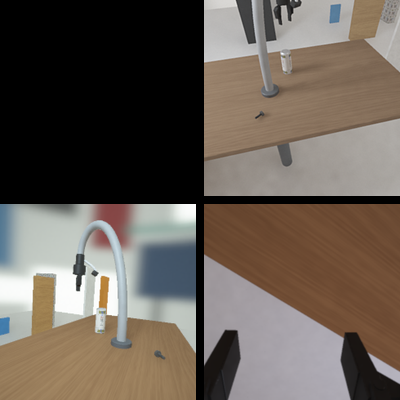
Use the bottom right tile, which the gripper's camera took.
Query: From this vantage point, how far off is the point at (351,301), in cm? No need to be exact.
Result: About 37 cm.
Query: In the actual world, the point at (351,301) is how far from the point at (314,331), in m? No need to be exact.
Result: Around 1.07 m, point to point.
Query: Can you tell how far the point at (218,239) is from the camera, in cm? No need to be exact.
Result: 31 cm or so.
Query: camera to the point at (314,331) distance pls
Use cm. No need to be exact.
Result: Its depth is about 142 cm.
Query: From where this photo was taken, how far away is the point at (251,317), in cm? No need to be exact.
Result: Roughly 135 cm from the viewpoint.
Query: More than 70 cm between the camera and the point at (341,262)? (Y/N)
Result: N
